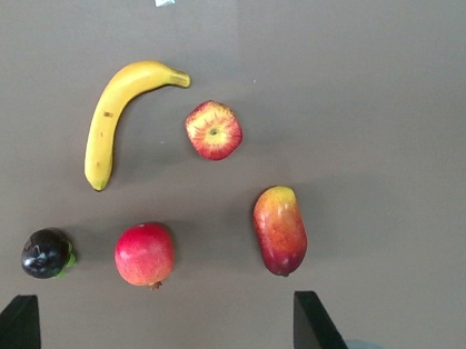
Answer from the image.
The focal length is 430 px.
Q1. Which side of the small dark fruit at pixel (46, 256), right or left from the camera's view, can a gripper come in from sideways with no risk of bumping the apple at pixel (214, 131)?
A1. Left

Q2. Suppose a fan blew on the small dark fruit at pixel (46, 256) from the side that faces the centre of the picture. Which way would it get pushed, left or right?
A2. Left

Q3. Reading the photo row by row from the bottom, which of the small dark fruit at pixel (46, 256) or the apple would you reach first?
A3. The small dark fruit

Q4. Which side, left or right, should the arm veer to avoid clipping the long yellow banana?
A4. Right

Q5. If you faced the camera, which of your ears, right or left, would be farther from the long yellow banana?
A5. Left

